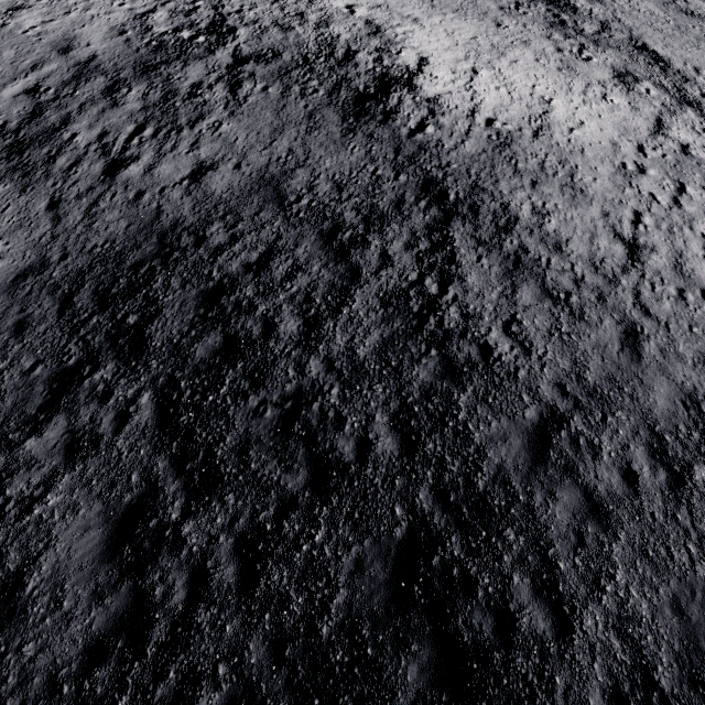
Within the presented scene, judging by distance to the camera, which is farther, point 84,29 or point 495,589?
point 84,29

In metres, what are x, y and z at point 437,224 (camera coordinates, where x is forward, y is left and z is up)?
(11.77, -2.85, 4.29)

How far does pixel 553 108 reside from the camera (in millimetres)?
17109

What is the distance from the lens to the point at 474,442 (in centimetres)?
811

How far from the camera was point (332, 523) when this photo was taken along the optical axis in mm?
7344

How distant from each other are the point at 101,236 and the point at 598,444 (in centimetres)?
1507

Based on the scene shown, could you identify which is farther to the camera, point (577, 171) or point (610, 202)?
point (577, 171)

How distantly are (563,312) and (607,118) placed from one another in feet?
46.2

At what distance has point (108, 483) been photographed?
7840 mm

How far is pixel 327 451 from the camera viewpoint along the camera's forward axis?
8055 mm

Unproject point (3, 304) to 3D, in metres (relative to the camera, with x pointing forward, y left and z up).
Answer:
(9.97, 9.86, 1.36)

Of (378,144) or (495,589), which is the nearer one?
(495,589)

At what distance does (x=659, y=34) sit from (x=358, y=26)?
23.3 meters

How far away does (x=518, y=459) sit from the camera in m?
7.90

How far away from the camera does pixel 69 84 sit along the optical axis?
576 inches

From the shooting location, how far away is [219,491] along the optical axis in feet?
25.2

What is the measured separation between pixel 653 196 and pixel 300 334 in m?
14.7

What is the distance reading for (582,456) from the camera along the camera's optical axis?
7.95m

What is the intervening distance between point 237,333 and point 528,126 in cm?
1579

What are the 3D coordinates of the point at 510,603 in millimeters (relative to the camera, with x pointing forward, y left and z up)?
(6605, -2962, -4696)

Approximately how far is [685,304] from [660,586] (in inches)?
317

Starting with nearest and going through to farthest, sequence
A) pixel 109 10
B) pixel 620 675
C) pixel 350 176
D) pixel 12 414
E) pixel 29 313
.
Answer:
pixel 620 675 → pixel 12 414 → pixel 29 313 → pixel 350 176 → pixel 109 10

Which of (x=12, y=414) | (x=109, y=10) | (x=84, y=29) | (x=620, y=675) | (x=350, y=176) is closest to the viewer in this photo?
(x=620, y=675)
